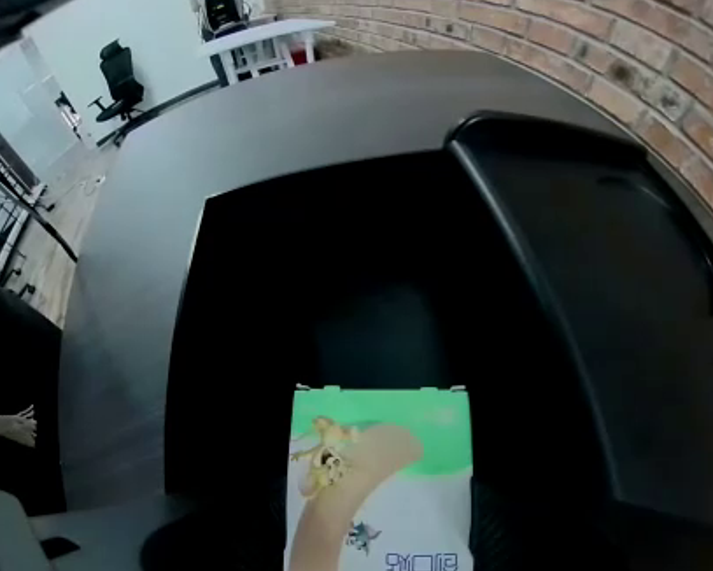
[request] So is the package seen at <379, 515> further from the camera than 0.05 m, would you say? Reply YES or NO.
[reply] YES
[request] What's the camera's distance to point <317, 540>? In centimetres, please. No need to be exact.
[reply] 7 cm
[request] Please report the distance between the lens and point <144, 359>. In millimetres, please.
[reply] 143 mm
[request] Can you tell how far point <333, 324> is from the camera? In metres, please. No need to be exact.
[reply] 0.14 m
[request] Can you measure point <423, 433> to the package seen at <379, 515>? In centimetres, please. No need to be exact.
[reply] 3 cm
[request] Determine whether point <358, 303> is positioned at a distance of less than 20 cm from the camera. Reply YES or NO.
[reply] YES
